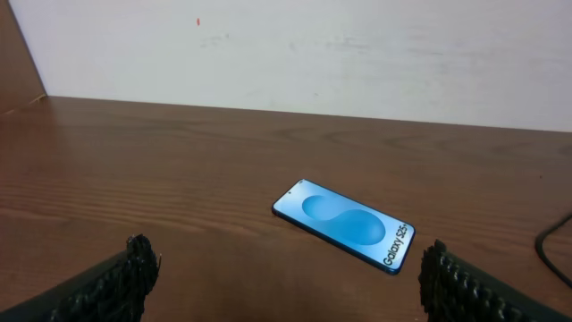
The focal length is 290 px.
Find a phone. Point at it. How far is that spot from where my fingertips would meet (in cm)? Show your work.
Where the fingertips would meet: at (285, 264), depth ≈ 9.5 cm
Phone: at (374, 236), depth ≈ 32.3 cm
Ahead = object depth − fingertip depth = 32.3 − 9.5 = 22.8 cm
Right of the fingertips ≈ 9.6 cm
Down from the fingertips ≈ 5.0 cm
Total distance = √(ahead² + right² + down²) = √(22.8² + 9.6² + 5.0²) = 25.2 cm
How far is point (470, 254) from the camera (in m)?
0.316
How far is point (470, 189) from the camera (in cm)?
42.2
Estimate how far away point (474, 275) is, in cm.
7.4
